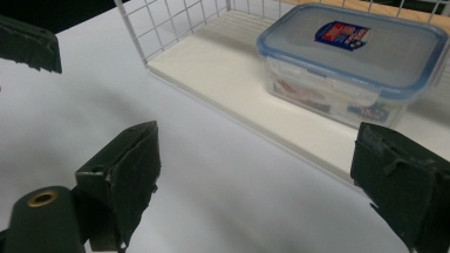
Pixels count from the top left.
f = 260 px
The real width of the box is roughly 12 cm.
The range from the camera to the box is 18 cm.
